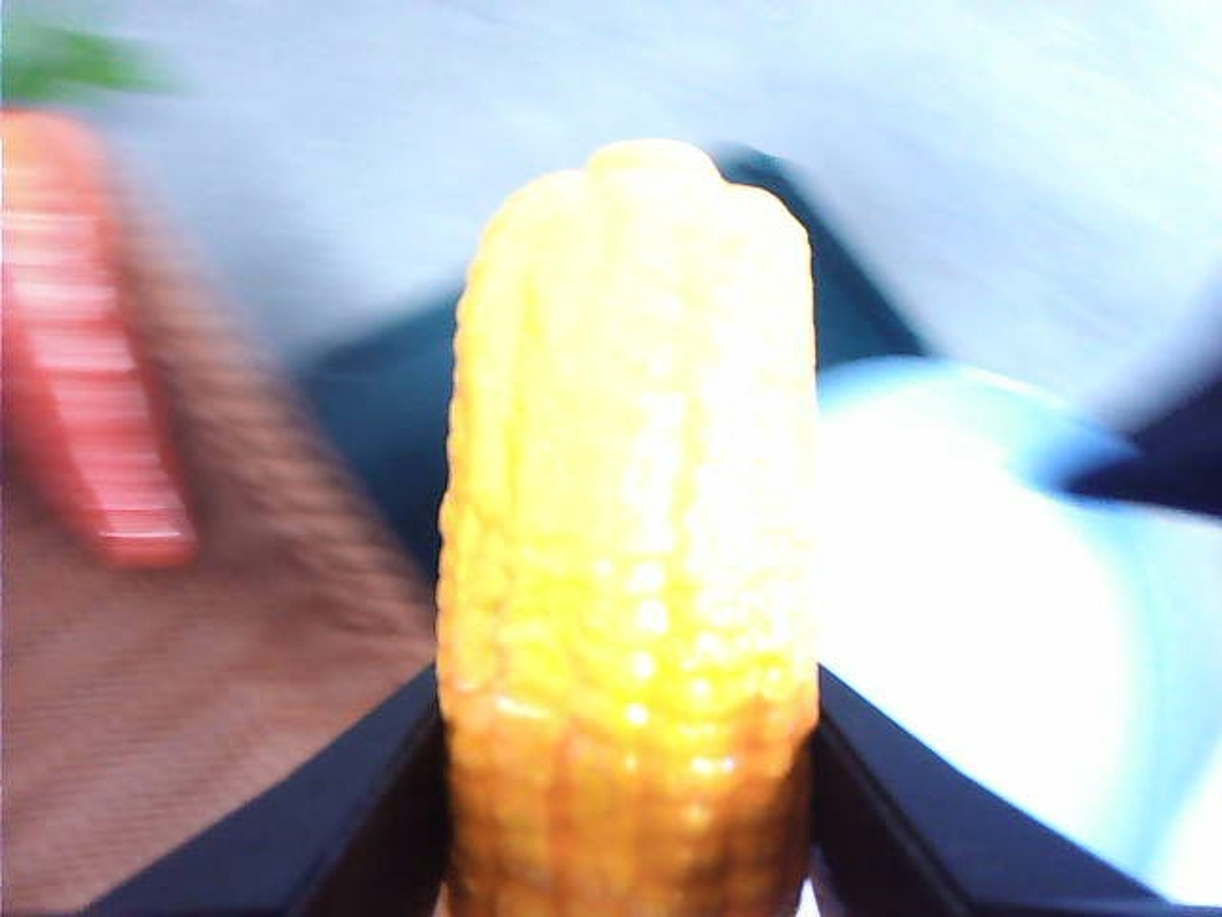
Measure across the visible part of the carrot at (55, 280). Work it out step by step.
True size ≈ 14.4 cm
Edges: (15, 114), (125, 567)
Apparent size = √((125 − 15)² + (567 − 114)²) = 466 px
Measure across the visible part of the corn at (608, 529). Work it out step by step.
True size ≈ 4.2 cm
Edges: (440, 529), (810, 529)
Apparent size = 810 − 440 = 370 px
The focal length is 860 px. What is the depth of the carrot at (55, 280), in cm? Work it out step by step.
Depth = focal length × true size ÷ apparent size = 860 × 14.4 ÷ 466 = 26.6 cm
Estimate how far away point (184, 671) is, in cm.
28.4
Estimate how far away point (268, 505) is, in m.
0.30
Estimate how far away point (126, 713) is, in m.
0.27
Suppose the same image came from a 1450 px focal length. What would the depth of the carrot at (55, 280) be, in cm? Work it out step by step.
Depth = focal length × true size ÷ apparent size = 1450 × 14.4 ÷ 466 = 44.8 cm
